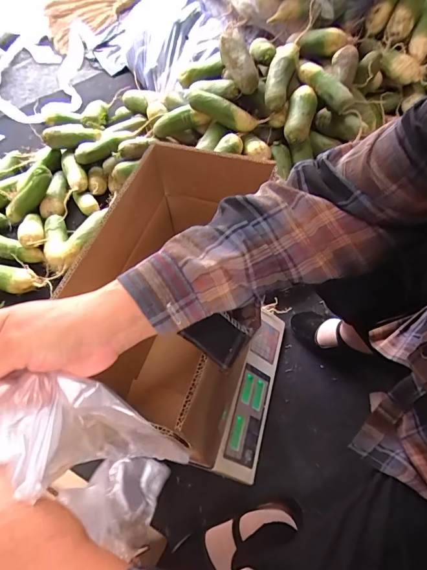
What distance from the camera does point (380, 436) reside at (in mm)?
447

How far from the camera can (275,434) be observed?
0.709 meters

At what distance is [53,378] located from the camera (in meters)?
0.269

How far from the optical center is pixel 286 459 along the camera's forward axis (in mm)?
687

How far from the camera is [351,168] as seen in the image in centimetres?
28.4

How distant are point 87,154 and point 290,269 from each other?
0.881 m

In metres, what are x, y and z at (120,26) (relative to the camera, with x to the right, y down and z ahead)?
(-0.438, -1.210, 1.693)

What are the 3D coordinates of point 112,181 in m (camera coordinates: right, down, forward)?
(-0.284, -0.291, 1.019)

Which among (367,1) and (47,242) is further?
(367,1)

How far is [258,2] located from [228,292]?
44.42 inches

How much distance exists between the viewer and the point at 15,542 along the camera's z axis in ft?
0.891

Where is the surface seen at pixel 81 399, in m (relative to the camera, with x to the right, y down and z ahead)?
(-0.103, 0.089, 0.282)

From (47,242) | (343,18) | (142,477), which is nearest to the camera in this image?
(142,477)

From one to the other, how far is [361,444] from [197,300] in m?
0.316

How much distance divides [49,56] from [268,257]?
170.9 centimetres

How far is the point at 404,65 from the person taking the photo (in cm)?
102.7

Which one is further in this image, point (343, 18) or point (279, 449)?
point (343, 18)

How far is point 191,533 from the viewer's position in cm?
63.2

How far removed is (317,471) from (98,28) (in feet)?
6.574

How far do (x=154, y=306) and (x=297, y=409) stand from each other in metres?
0.561

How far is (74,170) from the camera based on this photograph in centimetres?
100.2

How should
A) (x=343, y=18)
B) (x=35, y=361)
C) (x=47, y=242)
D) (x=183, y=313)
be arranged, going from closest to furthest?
(x=35, y=361) → (x=183, y=313) → (x=47, y=242) → (x=343, y=18)

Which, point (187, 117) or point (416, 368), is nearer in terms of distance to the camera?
point (416, 368)
